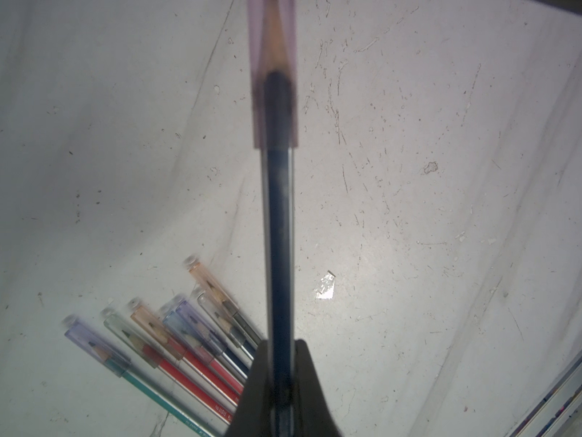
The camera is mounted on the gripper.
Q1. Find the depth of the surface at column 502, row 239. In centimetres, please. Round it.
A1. Around 25 centimetres.

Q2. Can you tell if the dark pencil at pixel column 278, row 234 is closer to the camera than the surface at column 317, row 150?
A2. yes

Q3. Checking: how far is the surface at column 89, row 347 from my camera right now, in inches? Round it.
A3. The depth is 7 inches.

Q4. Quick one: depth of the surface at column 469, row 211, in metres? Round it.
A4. 0.24 metres, roughly.

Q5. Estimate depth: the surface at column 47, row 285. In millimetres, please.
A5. Around 163 millimetres.

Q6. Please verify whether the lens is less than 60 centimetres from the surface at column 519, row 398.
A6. yes

